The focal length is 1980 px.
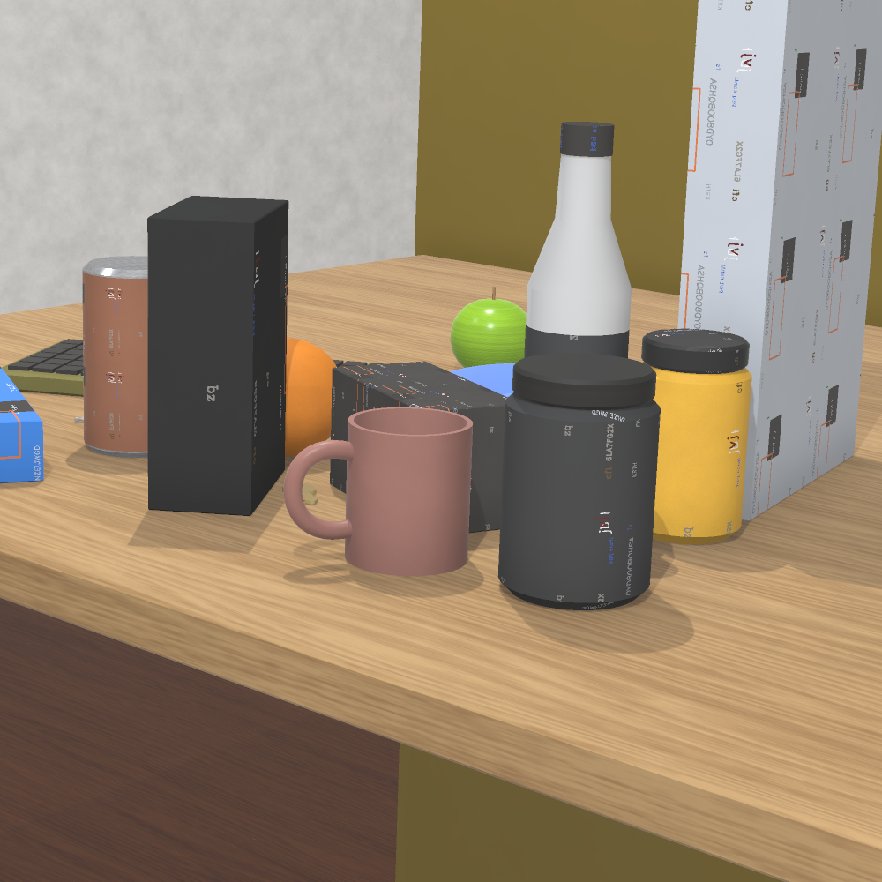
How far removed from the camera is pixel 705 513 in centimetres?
111.9

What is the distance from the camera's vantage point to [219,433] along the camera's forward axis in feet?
3.752

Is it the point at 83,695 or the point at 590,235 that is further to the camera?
the point at 83,695

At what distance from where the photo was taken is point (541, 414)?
0.986 metres

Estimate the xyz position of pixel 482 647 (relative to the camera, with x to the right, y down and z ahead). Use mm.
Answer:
(20, 99, 948)

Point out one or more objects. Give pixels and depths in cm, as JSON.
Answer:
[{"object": "mug", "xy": [396, 490], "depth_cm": 104.3}]

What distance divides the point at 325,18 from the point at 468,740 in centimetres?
440.9

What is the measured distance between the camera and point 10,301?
186.80 inches

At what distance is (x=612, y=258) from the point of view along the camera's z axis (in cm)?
112.3

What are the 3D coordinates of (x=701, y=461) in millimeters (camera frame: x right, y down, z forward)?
(146, 12, 1111)

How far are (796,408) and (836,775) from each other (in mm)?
445

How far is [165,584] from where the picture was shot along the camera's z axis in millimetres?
1026

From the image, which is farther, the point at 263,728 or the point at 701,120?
the point at 263,728

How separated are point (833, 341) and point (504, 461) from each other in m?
0.342

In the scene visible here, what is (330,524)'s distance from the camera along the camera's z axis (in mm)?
1062

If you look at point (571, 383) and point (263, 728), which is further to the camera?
point (263, 728)

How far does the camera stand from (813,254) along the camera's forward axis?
1.209 metres

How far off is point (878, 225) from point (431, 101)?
0.545m
